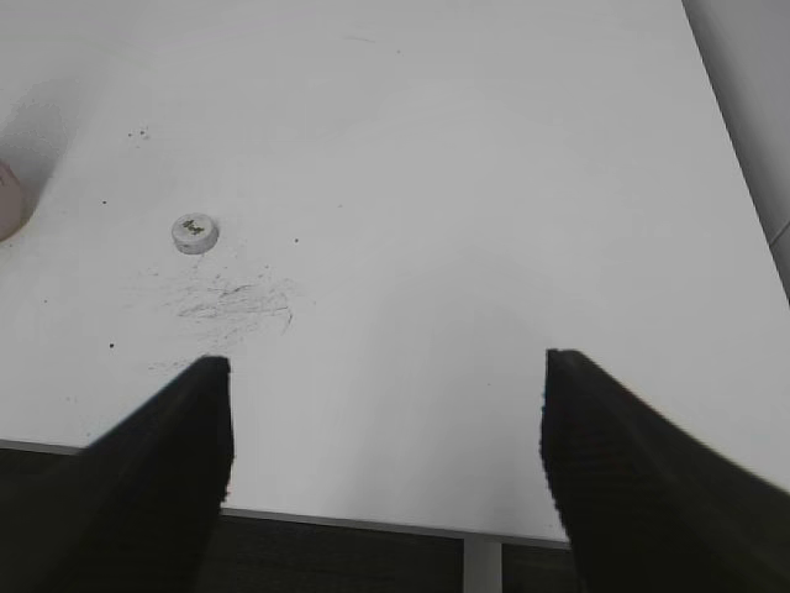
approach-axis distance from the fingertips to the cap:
301 mm.
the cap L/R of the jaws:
Left.
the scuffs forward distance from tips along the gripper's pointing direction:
264 mm.
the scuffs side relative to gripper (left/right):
Left.
